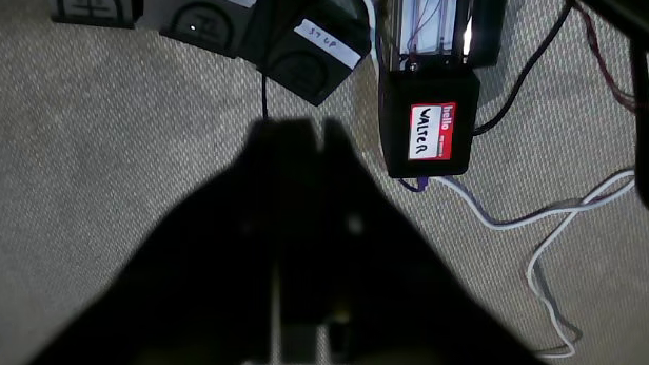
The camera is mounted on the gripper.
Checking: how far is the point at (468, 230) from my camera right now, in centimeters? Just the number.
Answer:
91.6
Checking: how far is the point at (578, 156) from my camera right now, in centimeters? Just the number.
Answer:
85.1
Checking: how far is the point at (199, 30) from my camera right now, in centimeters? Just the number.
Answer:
67.7
